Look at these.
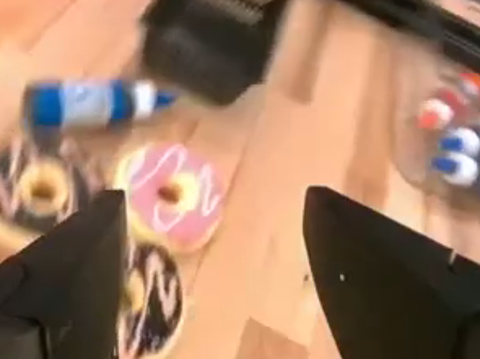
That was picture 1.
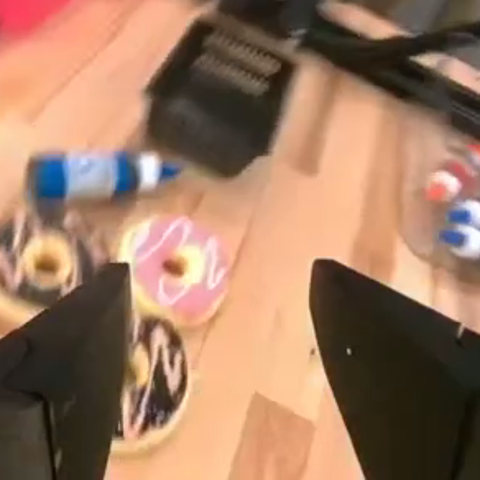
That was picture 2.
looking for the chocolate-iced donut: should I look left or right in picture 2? left
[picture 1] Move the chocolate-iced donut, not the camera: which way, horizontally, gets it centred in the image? right
